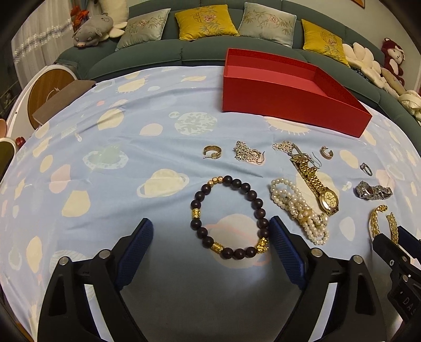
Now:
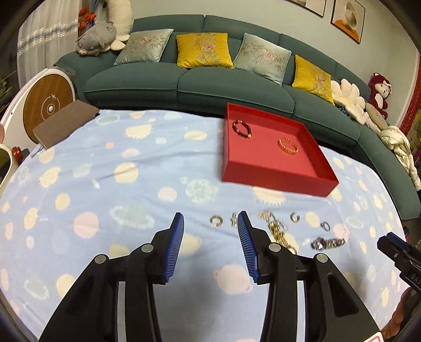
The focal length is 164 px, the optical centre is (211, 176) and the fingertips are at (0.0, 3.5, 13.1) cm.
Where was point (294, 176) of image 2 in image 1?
[317, 98]
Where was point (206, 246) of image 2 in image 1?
[194, 186]
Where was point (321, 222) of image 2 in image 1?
[360, 164]
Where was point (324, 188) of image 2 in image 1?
[356, 122]
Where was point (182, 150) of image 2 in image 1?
[175, 88]
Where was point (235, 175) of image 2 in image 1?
[239, 102]
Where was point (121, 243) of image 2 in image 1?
[86, 188]
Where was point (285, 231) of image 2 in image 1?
[316, 168]
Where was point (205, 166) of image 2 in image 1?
[203, 100]
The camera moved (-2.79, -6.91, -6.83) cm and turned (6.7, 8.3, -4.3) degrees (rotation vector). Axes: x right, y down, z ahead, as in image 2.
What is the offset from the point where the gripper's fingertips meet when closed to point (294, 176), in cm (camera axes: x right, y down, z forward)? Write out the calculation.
In image 1: (317, 98)
Lens distortion: too large to triangulate
Estimated depth ≈ 25.1 cm
Right of the camera ≈ 14.0 cm
Down from the camera ≈ -0.1 cm
From the fingertips = (right, down, depth) - fingertips = (14.0, -0.1, 25.1) - (0.0, 3.5, 13.1) = (14.0, -3.6, 12.0) cm
Would the fingertips close on that exact spot? no
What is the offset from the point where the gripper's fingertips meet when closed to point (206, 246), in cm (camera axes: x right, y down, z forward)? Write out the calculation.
In image 1: (194, 186)
Lens distortion: too large to triangulate
Estimated depth ≈ 19.8 cm
Right of the camera ≈ -0.7 cm
Down from the camera ≈ 9.0 cm
From the fingertips = (right, down, depth) - fingertips = (-0.7, 9.0, 19.8) - (0.0, 3.5, 13.1) = (-0.7, 5.5, 6.7) cm
Would the fingertips close on that exact spot? no
